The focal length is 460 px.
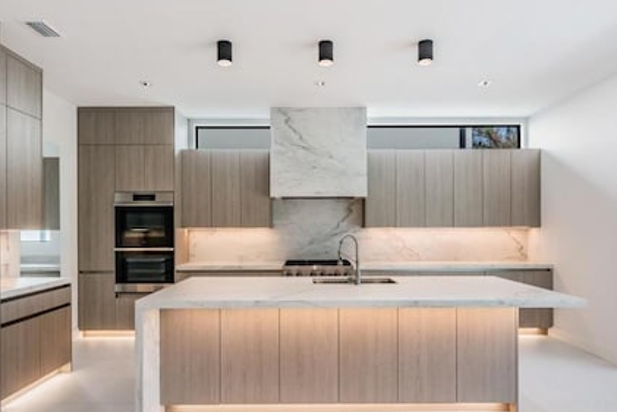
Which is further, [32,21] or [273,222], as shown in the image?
[273,222]

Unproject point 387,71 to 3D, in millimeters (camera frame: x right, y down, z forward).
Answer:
(724, -1222, 4286)

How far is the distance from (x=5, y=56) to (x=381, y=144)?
4231 millimetres

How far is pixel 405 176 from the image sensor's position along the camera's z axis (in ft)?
19.1

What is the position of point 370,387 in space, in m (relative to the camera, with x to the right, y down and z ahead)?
(0.42, 1.26, 3.11)

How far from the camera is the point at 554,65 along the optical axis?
4.20m

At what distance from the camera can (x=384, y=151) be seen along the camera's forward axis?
582cm

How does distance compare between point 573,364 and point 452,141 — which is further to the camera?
point 452,141

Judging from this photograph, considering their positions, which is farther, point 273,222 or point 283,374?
point 273,222

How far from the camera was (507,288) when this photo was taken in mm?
3148

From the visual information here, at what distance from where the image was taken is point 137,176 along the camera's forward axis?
5.53m

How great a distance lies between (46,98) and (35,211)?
1.58 meters

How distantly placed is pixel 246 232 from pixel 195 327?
9.93ft

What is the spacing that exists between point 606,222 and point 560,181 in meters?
0.95

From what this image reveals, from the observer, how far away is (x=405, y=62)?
13.3ft

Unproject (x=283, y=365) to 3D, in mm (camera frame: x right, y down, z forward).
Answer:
(-171, 1103, 3121)

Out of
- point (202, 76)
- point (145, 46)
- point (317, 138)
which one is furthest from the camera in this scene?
point (317, 138)

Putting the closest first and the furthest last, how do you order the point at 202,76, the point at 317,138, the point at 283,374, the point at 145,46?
the point at 283,374, the point at 145,46, the point at 202,76, the point at 317,138

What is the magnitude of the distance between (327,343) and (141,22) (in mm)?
2599

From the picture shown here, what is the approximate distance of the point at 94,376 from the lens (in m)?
4.11

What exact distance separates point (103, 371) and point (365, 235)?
3457 millimetres

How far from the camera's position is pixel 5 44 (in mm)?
3783

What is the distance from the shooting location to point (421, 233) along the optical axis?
241 inches
